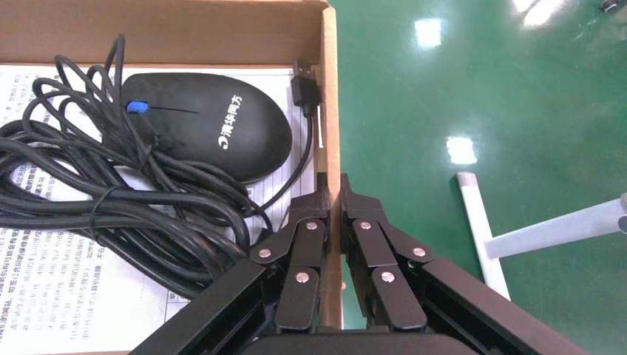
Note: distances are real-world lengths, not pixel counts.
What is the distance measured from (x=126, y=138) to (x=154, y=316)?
0.10 metres

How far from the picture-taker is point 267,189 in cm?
20.5

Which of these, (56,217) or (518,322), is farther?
(56,217)

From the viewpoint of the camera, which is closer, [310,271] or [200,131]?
[310,271]

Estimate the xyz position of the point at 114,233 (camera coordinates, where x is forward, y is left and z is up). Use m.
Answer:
(0.166, 0.104, -0.027)

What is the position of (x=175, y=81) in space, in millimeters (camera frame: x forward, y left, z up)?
(209, 91, 65)

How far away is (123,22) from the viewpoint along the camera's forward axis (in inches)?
7.57

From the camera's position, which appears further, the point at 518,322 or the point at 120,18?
the point at 120,18

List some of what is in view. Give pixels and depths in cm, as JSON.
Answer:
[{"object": "printed sheet", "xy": [67, 303], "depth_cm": 17.7}, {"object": "black mouse", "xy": [210, 126], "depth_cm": 19.8}]

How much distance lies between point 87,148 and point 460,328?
0.664ft

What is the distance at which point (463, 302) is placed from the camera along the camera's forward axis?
0.08 metres

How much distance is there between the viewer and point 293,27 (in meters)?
0.20

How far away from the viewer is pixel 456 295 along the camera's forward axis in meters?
0.08

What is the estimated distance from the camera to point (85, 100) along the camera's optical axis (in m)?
0.19

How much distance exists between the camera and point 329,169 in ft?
0.48

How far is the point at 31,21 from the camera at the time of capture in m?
0.20

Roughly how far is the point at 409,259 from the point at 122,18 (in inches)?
8.29
